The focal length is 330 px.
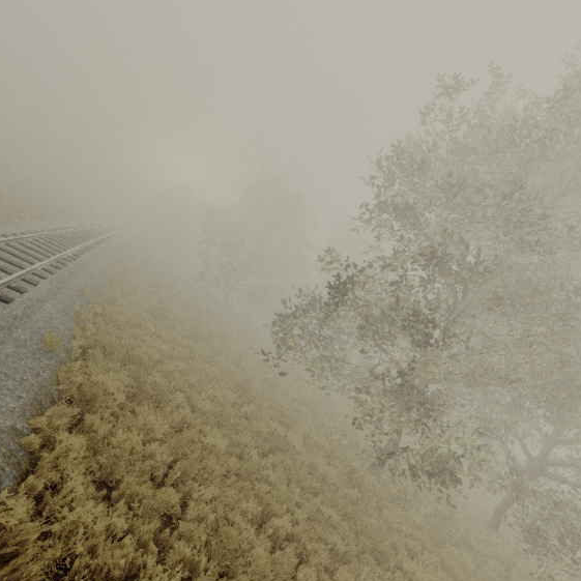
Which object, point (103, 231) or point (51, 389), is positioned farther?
point (103, 231)

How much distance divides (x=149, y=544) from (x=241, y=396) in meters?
8.21

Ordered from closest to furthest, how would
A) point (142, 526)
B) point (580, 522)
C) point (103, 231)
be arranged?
point (142, 526) → point (580, 522) → point (103, 231)

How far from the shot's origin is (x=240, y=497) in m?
6.98

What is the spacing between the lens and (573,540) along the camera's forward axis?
32.6ft

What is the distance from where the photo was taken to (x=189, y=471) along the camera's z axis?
6664 millimetres

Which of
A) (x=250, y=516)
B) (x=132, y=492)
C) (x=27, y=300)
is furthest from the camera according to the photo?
(x=27, y=300)

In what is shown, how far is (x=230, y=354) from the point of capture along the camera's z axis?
1814cm

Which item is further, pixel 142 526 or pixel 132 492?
pixel 132 492

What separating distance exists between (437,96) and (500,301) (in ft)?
23.4

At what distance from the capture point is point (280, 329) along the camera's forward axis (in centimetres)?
1329

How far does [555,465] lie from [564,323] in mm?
7974

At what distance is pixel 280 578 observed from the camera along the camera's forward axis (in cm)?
541

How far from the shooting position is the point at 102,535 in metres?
4.23

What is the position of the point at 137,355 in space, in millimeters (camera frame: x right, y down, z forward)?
(-4968, 2128, 10672)

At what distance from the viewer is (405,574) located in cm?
787

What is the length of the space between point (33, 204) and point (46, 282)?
24023 millimetres

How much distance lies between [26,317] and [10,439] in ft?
15.3

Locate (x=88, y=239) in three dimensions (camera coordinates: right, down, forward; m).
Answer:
(-16.11, -4.01, 26.42)

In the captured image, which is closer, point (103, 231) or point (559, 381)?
point (559, 381)

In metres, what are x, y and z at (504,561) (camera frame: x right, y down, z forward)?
(7.38, 9.35, 11.27)

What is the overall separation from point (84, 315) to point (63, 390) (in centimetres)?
416
